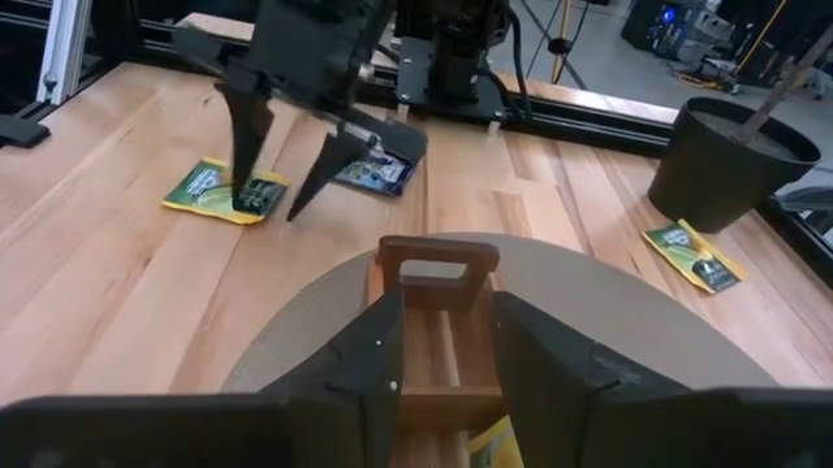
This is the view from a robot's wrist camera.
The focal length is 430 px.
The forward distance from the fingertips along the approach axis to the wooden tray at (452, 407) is 0.064 metres.
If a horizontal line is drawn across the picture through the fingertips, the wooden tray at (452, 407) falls below it.
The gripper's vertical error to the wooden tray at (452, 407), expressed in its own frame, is 0.091 metres down.
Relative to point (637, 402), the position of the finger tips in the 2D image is higher.
